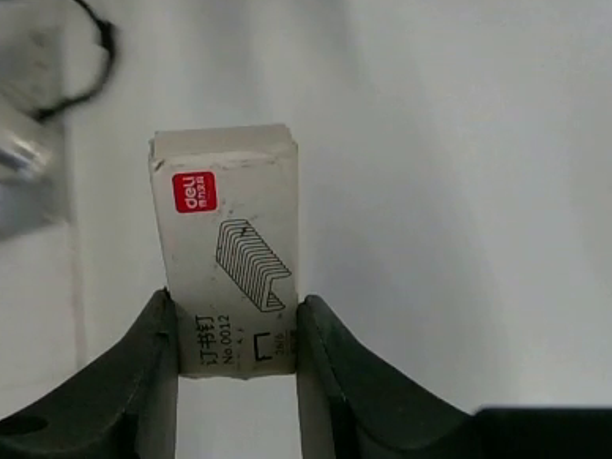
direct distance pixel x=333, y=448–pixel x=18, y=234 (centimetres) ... 50
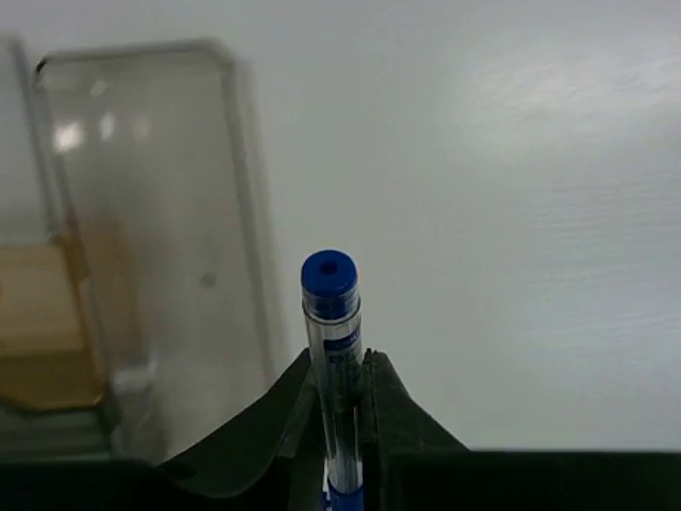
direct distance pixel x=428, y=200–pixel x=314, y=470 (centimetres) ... 22
